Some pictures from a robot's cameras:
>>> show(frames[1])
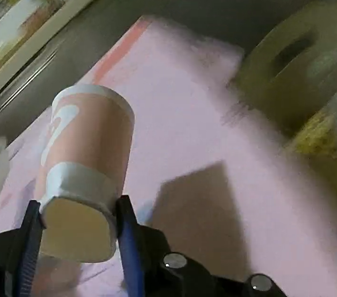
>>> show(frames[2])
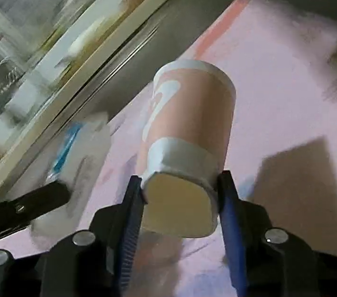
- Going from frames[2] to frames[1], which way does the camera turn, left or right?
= right
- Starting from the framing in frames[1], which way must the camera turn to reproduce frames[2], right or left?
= left
